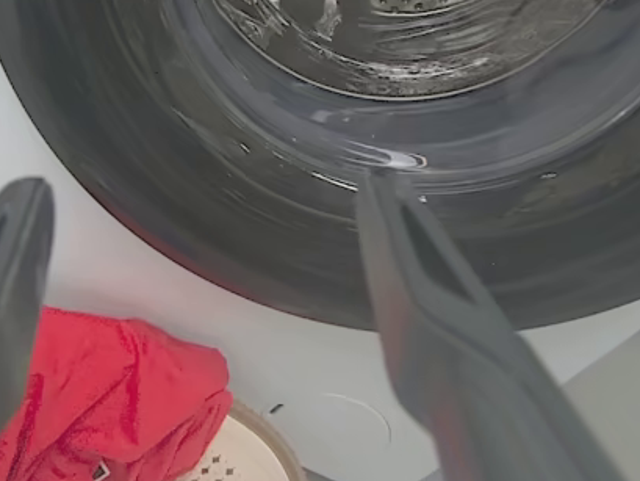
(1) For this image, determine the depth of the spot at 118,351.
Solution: 21.4 inches.
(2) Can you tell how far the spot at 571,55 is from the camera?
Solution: 18.8 inches.
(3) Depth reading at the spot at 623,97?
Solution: 18.2 inches.
